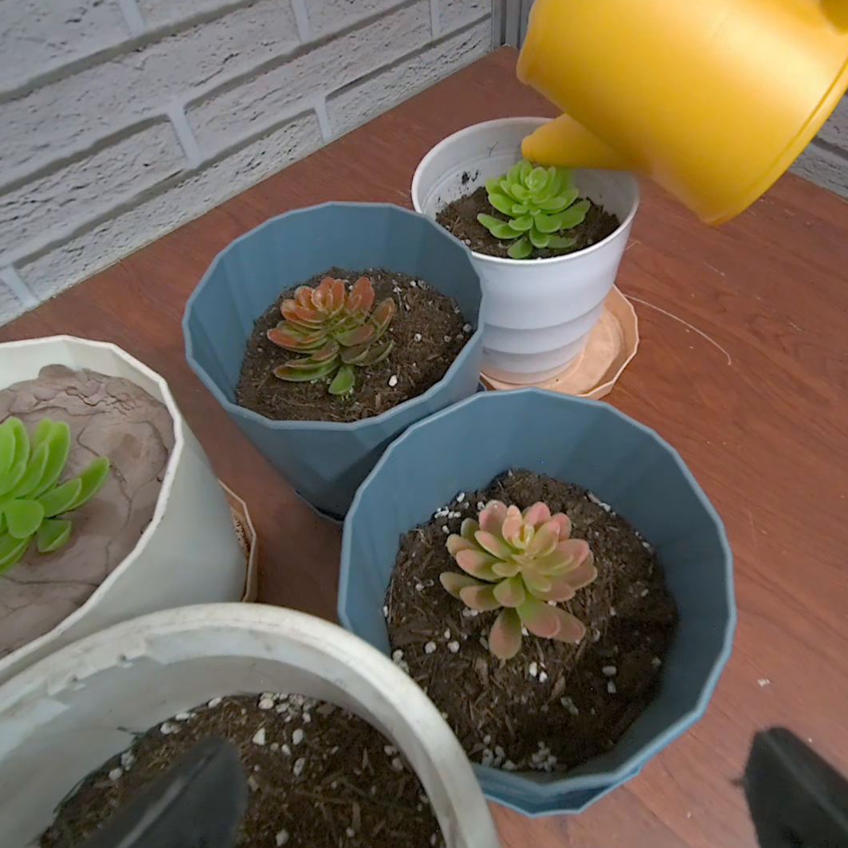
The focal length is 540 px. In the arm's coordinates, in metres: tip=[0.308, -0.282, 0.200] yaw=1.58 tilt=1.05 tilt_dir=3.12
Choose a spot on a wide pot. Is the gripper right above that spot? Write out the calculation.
Wide pot: at (241, 640)
Where the gripper would land: (490, 774)
Gap right in the picture: about -0.073 m
Gap up in the picture: about 0.032 m
Picture right, in the arm's axes = (cos(yaw), sin(yaw)) = (cos(1.58), sin(1.58)) = (-0.009, 1.000)
Picture up, in the arm's axes = (-sin(yaw), cos(yaw)) = (-1.000, -0.009)
Move = gap right * picture right + gap up * picture up = -0.073 * (-0.009, 1.000) + 0.032 * (-1.000, -0.009) = (-0.031, -0.073) m
Target = tip + move = (0.308, -0.282) + (-0.031, -0.073) = (0.277, -0.355) m
Distance to move = sqrt((-0.031)^2 + (-0.073)^2) = 0.079 m
Lined up (within 0.02 m)? 0.079 >= 0.02, so no
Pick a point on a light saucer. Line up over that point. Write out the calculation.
Light saucer: at (599, 372)
Where the gripper would land: (490, 774)
Gap right in the picture: about 0.080 m
Gap up in the picture: about 0.241 m
Picture right, in the arm's axes = (cos(yaw), sin(yaw)) = (cos(1.58), sin(1.58)) = (-0.009, 1.000)
Picture up, in the arm's axes = (-sin(yaw), cos(yaw)) = (-1.000, -0.009)
Move = gap right * picture right + gap up * picture up = 0.080 * (-0.009, 1.000) + 0.241 * (-1.000, -0.009) = (-0.242, 0.078) m
Target = tip + move = (0.308, -0.282) + (-0.242, 0.078) = (0.066, -0.204) m
Distance to move = sqrt((-0.242)^2 + 0.078^2) = 0.254 m
Lined up to begin with (within 0.02 m)? 0.254 >= 0.02, so no
